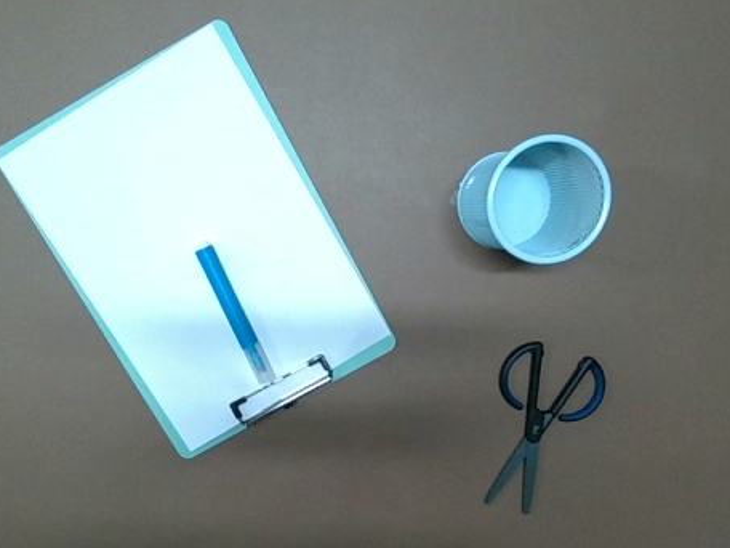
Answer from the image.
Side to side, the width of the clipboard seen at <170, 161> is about 220 mm.
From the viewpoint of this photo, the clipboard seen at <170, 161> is 517 mm away.
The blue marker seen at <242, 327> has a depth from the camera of 532 mm.
